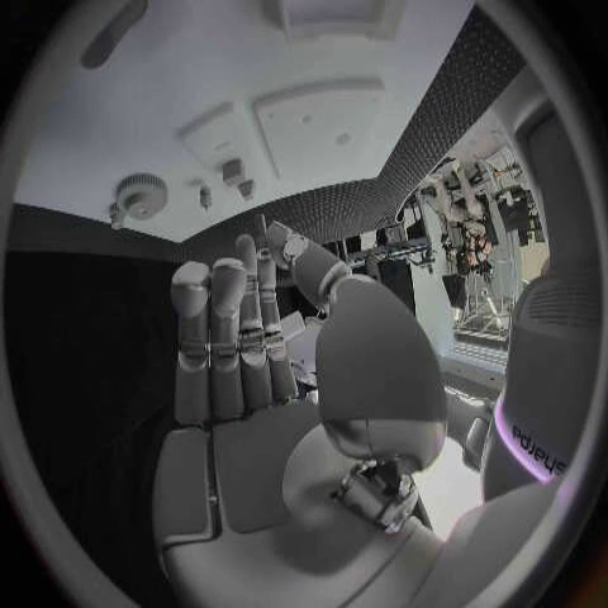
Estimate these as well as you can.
### Along the optical axis, what's the offset from pixel column 207, row 190 to pixel column 447, row 304? I need it in m.
Roughly 2.424 meters.

### Along the optical axis, what's the offset from pixel column 332, row 119 to pixel column 217, row 205? I need it in m.
Roughly 0.098 meters.

### Along the optical axis, what's the offset from pixel column 256, row 139 to pixel column 288, row 217? I need it in m.
Roughly 0.209 meters.

### From where this photo was taken, how far away is pixel column 383, row 276? I need it in m.
Roughly 1.072 meters.

